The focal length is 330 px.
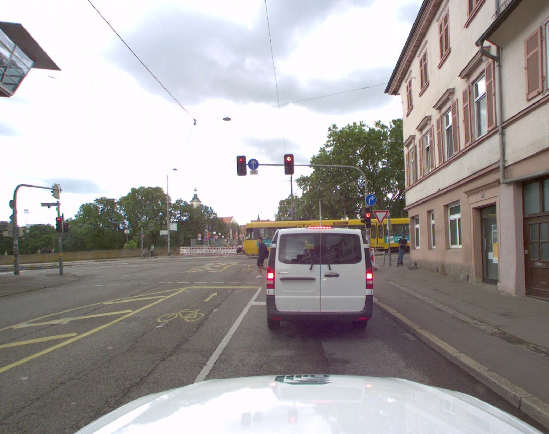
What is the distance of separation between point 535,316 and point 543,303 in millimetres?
1554

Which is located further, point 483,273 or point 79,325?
point 483,273

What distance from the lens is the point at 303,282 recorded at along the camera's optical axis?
555cm

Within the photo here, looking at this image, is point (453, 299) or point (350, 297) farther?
point (453, 299)

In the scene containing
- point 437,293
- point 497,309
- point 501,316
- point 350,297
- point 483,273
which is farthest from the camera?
point 483,273

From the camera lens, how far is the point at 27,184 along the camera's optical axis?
24.0 m

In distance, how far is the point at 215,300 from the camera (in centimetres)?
925

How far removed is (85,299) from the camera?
10.2m

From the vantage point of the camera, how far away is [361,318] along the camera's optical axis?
17.5 ft

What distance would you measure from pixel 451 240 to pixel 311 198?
32.6 meters

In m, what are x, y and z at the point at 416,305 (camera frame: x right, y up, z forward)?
(3.38, -2.07, 7.55)

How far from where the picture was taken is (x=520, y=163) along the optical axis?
8422mm

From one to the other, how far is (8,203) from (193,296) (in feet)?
61.8

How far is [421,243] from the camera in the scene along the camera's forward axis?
54.3 feet

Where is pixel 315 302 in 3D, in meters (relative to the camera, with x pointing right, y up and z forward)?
(0.69, -1.39, 5.38)

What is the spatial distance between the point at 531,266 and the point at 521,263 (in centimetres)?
24

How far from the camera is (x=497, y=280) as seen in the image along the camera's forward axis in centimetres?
958

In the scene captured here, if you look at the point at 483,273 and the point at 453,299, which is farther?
the point at 483,273

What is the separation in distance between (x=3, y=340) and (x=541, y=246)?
1164 centimetres

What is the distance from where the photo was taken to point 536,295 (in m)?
7.99

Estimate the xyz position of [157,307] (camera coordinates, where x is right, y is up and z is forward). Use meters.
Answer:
(-2.91, -2.27, 8.42)

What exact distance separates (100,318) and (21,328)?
132 centimetres

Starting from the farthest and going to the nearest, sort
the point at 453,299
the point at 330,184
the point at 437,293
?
1. the point at 330,184
2. the point at 437,293
3. the point at 453,299
